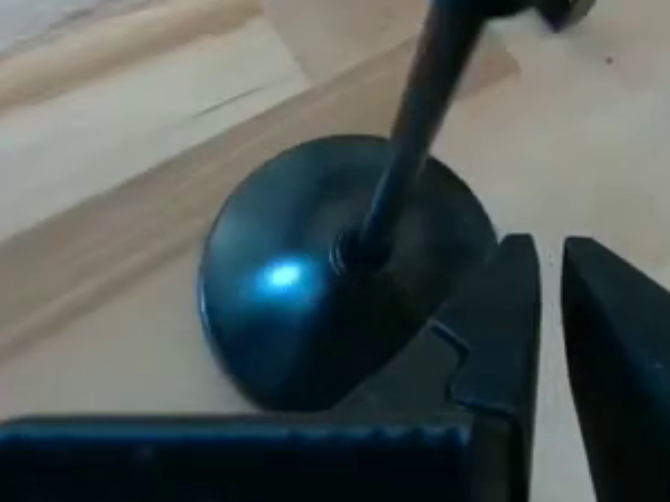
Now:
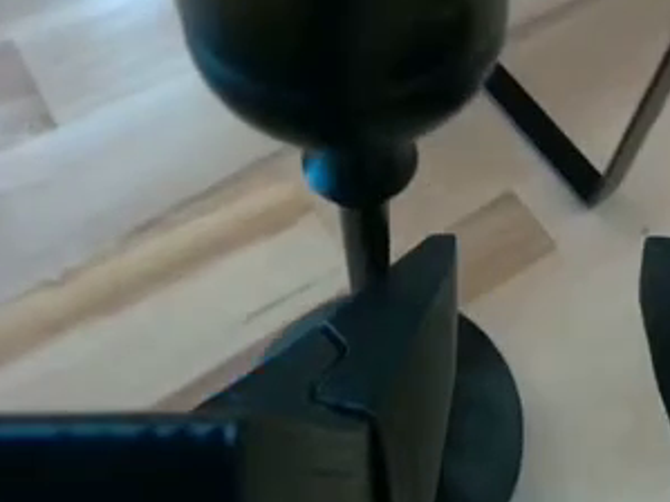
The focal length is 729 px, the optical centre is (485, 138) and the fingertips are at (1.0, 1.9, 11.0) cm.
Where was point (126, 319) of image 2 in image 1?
[59, 110]
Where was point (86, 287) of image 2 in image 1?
[9, 74]
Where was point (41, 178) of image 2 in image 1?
out of view
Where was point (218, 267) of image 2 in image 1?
[160, 64]
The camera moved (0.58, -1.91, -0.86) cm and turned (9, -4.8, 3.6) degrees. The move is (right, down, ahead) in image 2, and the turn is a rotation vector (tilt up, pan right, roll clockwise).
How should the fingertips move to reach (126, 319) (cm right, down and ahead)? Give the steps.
Match in image 1: (59, 110)
Lens distortion: small
Without the rotation = (59, 110) rotated by (-9, 4.8, -3.6) degrees = (137, 248)
Shift in y = 248 - 319 = -71 px
Pixels from centre = 248 - 138 = 110 px
Depth = (focal length · move down - pixels from centre · move ahead) / shift = (729 · (-1.91) - 110 · (-0.86)) / (-71) = (-1392.39 - (-94.6)) / (-71) = -1297.79 / (-71) = 18.3 cm
Right of the camera = (x - centre x) · depth / focal length = (126 - 485) · 18.3 / 729 = -9.0 cm
Down from the camera = (y - centre y) · depth / focal length = (319 - 138) · 18.3 / 729 = 4.5 cm
Offset = (right, down, depth) - fingertips = (-9.0, 4.5, 18.3) - (1.0, 1.9, 11.0) = (-10.0, 2.6, 7.3) cm
Between the fingers? no
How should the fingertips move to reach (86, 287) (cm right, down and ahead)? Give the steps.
Match in image 1: (9, 74)
Lens distortion: small
Without the rotation = (9, 74) rotated by (-9, 4.8, -3.6) degrees = (92, 216)
Shift in y = 216 - 287 = -71 px
Pixels from centre = 216 - 138 = 78 px
Depth = (focal length · move down - pixels from centre · move ahead) / shift = (729 · (-1.91) - 78 · (-0.86)) / (-71) = (-1392.39 - (-67.08)) / (-71) = -1325.31 / (-71) = 18.7 cm
Right of the camera = (x - centre x) · depth / focal length = (86 - 485) · 18.7 / 729 = -10.2 cm
Down from the camera = (y - centre y) · depth / focal length = (287 - 138) · 18.7 / 729 = 3.8 cm
Offset = (right, down, depth) - fingertips = (-10.2, 3.8, 18.7) - (1.0, 1.9, 11.0) = (-11.2, 1.9, 7.7) cm
Between the fingers? no
